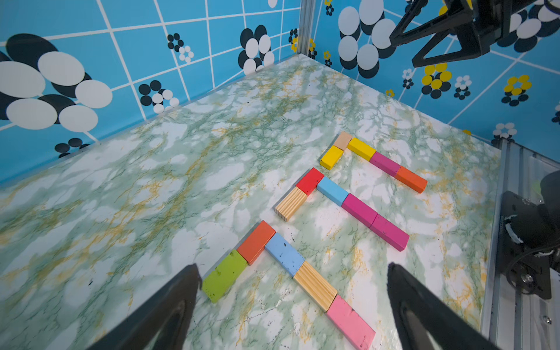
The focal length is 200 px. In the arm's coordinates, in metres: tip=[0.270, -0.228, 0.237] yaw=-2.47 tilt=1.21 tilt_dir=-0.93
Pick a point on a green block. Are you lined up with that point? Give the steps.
Green block: pixel (224, 280)
Spot straight below the gripper: (275, 326)
Error right in the picture ≈ -0.075 m
Error up in the picture ≈ 0.046 m
Picture right, in the arm's axes = (cos(yaw), sin(yaw)) = (cos(-2.47), sin(-2.47)) = (-0.783, -0.622)
Picture up, in the arm's axes = (-sin(yaw), cos(yaw)) = (0.622, -0.783)
Move = error right × picture right + error up × picture up = -0.075 × (-0.783, -0.622) + 0.046 × (0.622, -0.783) = (0.087, 0.011) m
Target = tip + move = (0.270, -0.228) + (0.087, 0.011) = (0.357, -0.217) m
Distance to move = √(0.087² + 0.011²) = 0.088 m
Lined up (within 0.02 m)? 0.088 ≥ 0.02, so no
